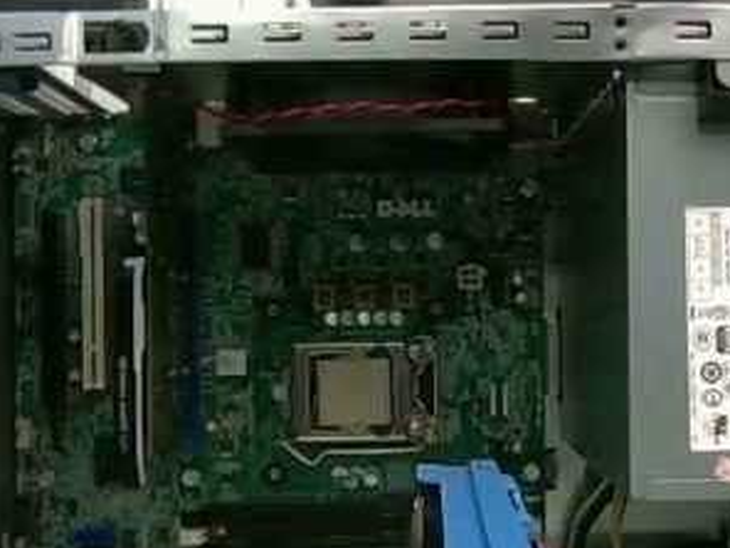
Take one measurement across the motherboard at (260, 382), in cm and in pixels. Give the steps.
Physical size ≈ 24.3 cm
Edge pixels: (16, 381), (547, 385)
Size in pixels = √((547 − 16)² + (385 − 381)²) = 531 px
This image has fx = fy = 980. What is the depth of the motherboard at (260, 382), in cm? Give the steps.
Depth = focal length × physical size / size in pixels = 980 × 24.3 / 531 = 44.8 cm
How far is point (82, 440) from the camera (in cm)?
44.5
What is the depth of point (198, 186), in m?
0.45
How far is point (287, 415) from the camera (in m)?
0.45
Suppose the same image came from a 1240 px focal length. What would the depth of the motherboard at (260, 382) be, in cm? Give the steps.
Depth = focal length × physical size / size in pixels = 1240 × 24.3 / 531 = 56.7 cm
